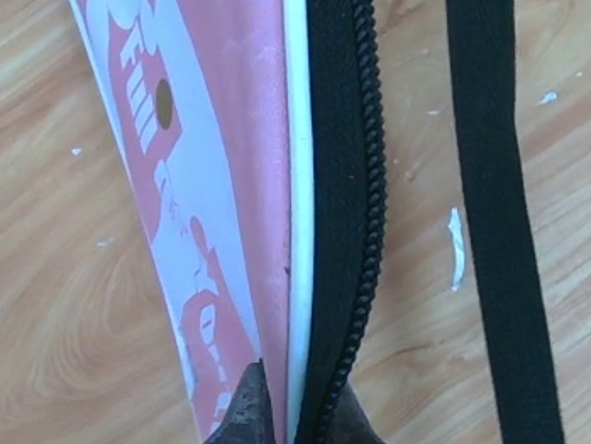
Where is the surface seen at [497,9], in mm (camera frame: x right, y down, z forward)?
(82, -85, 305)

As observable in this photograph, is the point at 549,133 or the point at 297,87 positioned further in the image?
the point at 549,133

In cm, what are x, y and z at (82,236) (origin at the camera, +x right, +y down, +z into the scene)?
(-8.8, 0.6, 30.4)

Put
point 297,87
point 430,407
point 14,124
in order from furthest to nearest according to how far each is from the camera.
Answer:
1. point 14,124
2. point 430,407
3. point 297,87

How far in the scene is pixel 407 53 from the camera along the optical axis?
305mm

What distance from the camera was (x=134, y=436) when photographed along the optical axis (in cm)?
29.3

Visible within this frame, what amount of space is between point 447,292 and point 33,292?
170 mm

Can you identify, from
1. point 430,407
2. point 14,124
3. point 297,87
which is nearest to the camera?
point 297,87

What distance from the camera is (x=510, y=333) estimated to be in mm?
289

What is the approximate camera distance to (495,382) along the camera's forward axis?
28.7cm

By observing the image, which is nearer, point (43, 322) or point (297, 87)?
point (297, 87)

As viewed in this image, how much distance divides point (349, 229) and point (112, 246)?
0.730 ft

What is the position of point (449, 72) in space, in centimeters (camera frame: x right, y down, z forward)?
(6.3, -6.0, 30.3)

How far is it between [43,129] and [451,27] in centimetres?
17.3

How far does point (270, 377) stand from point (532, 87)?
23.1cm

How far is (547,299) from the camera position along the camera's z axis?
290 mm

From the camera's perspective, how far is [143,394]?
0.29 meters

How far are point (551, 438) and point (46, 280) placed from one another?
21.5 cm

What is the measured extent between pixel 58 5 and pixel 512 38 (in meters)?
0.19

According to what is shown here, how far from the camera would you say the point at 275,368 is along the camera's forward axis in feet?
0.34

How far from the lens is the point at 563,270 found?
291 millimetres

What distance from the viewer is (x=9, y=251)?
0.31 m
